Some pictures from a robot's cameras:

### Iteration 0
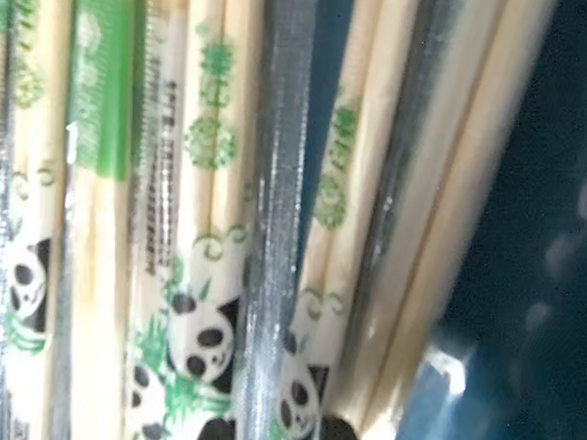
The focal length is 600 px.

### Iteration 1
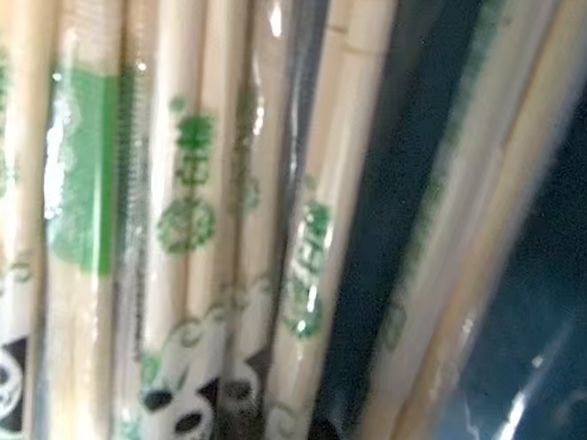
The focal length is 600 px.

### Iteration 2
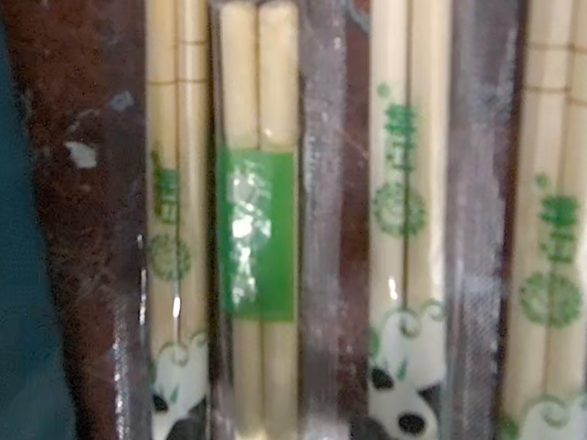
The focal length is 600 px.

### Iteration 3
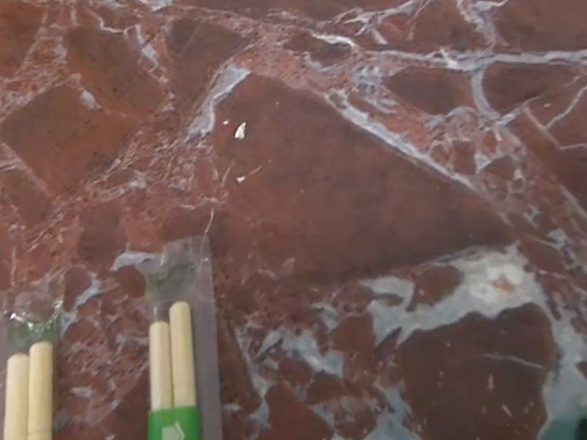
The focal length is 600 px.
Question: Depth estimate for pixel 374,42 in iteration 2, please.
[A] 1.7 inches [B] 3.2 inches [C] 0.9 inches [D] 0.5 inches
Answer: B

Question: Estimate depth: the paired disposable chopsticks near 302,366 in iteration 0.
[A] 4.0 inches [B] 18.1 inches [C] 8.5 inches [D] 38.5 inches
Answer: A

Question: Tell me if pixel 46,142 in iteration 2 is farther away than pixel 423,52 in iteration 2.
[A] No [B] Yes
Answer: B

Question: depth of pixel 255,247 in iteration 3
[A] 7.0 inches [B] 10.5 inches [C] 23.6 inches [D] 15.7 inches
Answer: A

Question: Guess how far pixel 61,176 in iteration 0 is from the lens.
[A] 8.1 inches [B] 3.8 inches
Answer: B

